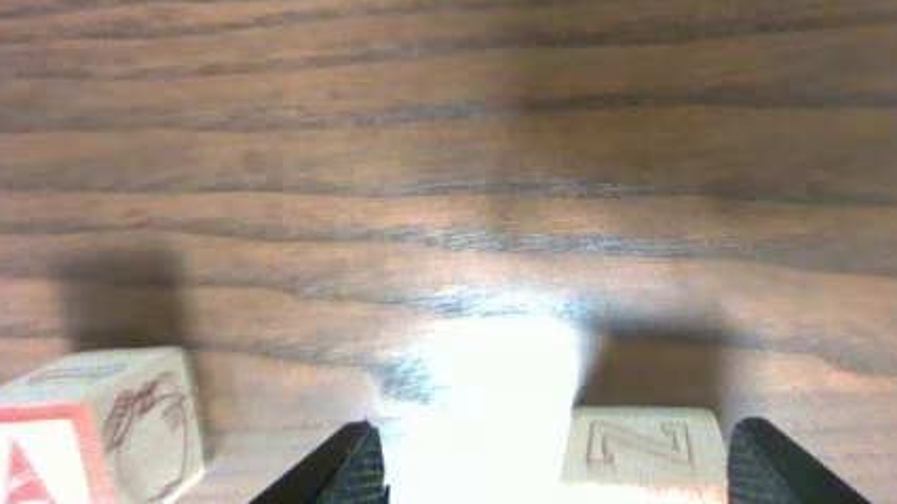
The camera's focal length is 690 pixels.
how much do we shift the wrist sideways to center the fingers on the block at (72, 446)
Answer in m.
Compared with the fingertips, the block at (72, 446) sits off to the side by 0.08 metres left.

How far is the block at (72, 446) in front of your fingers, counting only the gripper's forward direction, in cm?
Along the gripper's pointing direction, the block at (72, 446) lies ahead of the fingertips by 2 centimetres.

